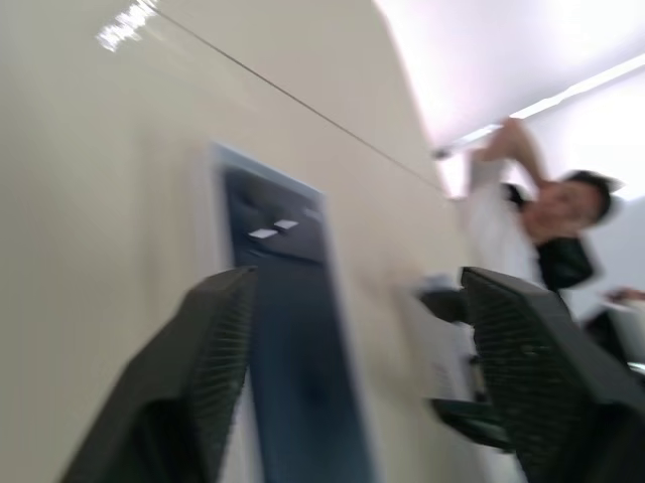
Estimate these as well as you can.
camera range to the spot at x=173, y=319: 0.072 metres.
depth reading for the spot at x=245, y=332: 0.089 metres.
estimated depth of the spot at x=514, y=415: 0.076 metres.
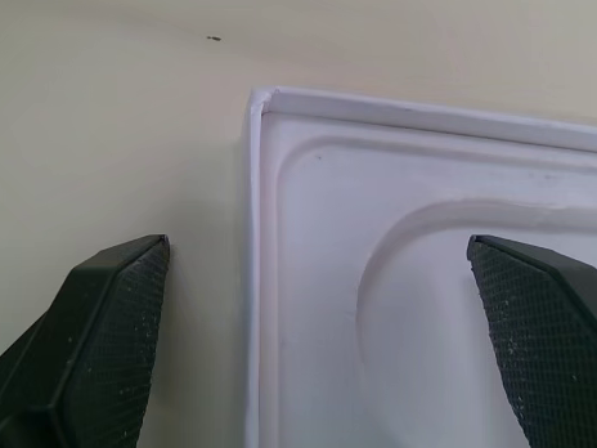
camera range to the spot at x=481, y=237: 0.094 metres.
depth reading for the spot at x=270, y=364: 0.089 metres.
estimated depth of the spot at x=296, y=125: 0.109 metres.
